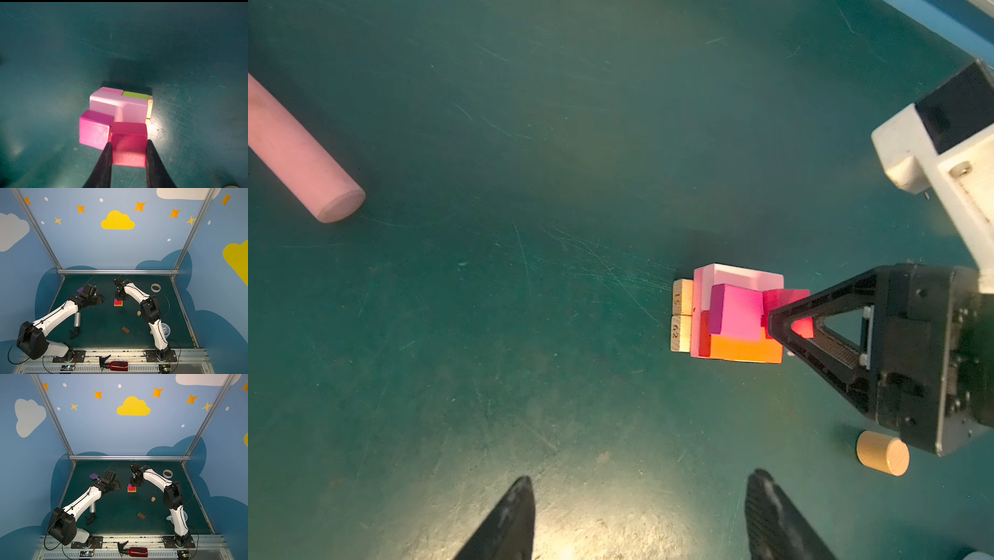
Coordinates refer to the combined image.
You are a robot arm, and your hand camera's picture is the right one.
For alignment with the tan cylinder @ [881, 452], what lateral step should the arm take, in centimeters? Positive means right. 21.1
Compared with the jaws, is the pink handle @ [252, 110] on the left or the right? left
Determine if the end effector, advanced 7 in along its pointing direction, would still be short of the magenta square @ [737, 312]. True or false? False
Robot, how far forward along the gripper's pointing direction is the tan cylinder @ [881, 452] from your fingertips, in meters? 0.152
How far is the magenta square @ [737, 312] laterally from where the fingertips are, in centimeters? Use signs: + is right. 6.4
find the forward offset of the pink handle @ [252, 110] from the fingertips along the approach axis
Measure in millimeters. 124
